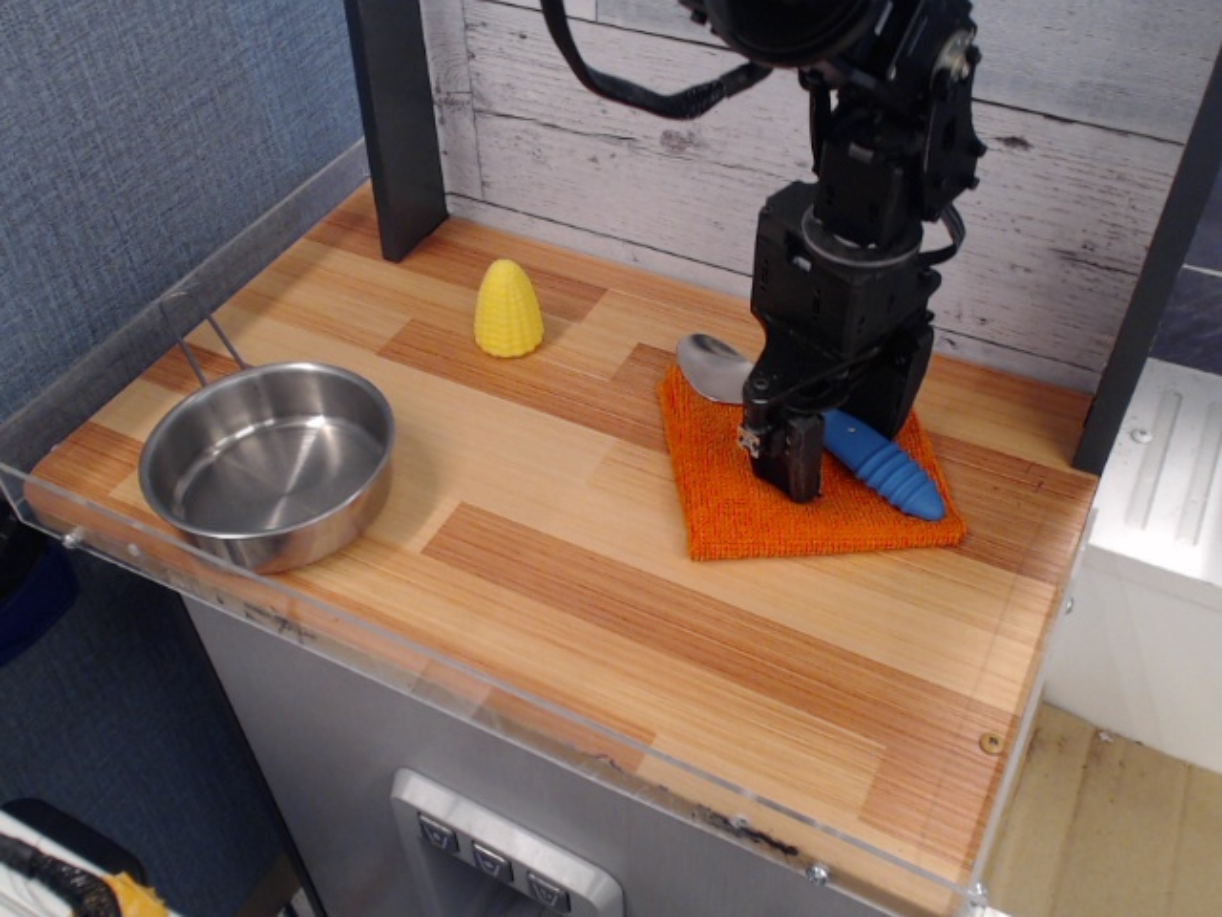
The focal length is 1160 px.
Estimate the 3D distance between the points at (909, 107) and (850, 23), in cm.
6.8
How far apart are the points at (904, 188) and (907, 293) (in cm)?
7.7
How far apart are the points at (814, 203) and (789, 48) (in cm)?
12.9
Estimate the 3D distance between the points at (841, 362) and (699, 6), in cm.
14.6
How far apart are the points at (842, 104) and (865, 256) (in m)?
0.05
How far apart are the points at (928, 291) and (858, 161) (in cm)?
9.0
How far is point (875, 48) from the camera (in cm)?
31.6
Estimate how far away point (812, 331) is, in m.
0.42
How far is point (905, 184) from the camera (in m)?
0.37
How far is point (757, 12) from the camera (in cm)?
27.7
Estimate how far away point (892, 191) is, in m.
0.36
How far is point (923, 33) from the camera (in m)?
0.32
